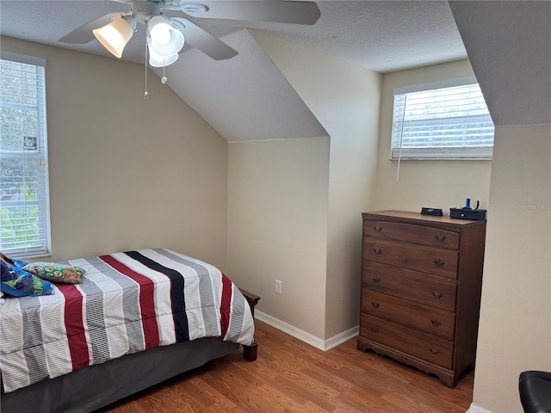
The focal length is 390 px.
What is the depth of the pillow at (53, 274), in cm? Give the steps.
Edge pixels: (22, 268), (83, 275)
Physical size ≈ 35.9 cm
Apparent size = √((83 − 22)² + (275 − 268)²) = 61 px
Depth = focal length × physical size / apparent size = 390 × 35.9 / 61 = 229.5 cm
